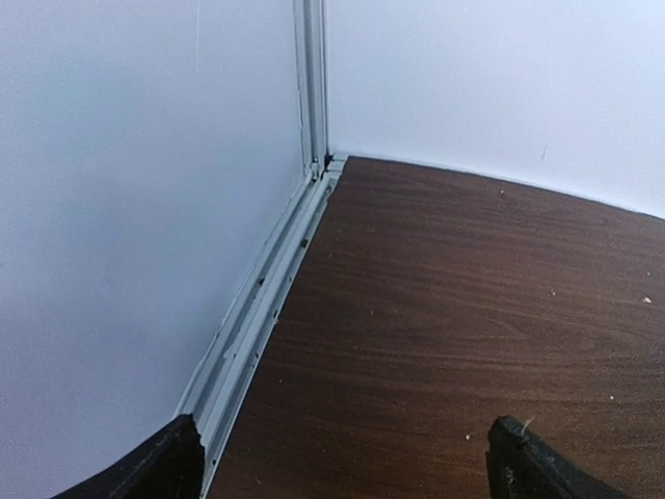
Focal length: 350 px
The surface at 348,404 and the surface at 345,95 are 368 mm apart.
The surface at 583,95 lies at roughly 329 mm from the camera.
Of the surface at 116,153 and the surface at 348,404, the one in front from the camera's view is the surface at 116,153.
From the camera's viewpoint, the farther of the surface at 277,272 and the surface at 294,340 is the surface at 277,272.
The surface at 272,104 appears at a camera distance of 321 mm.
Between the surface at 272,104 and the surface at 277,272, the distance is 168 mm.
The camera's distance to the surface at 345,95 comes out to 418 mm.
